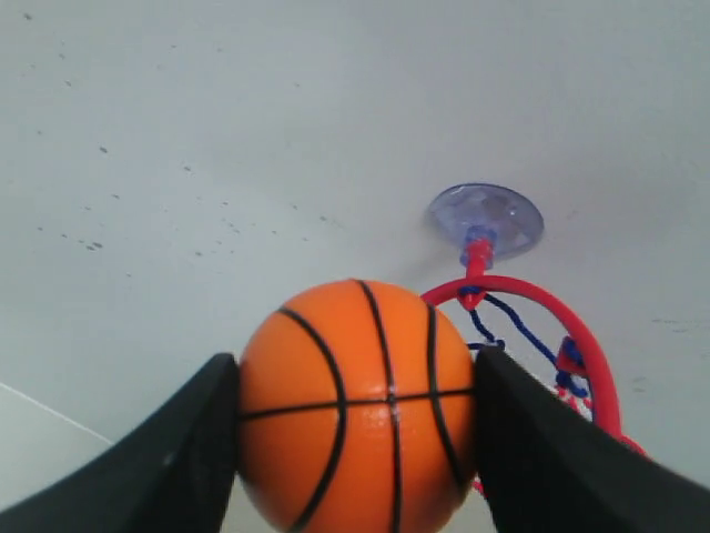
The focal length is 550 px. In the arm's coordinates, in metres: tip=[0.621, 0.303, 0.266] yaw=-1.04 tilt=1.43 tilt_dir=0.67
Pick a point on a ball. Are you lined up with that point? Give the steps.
Ball: at (355, 405)
Spot straight below the gripper: (351, 389)
Offset right in the picture: about 0.011 m
Offset up in the picture: about -0.018 m
Picture right, in the arm's axes = (cos(yaw), sin(yaw)) = (cos(-1.04), sin(-1.04)) = (0.506, -0.862)
Picture up, in the arm's axes = (-sin(yaw), cos(yaw)) = (0.862, 0.506)
Move = offset right * picture right + offset up * picture up = 0.011 * (0.506, -0.862) + (-0.018) * (0.862, 0.506) = (-0.010, -0.019) m
Goal = tip + move = (0.621, 0.303) + (-0.010, -0.019) = (0.611, 0.284) m
Length of the move = sqrt((-0.010)^2 + (-0.019)^2) = 0.021 m
Lined up (within 0.02 m)? 0.021 >= 0.02, so no
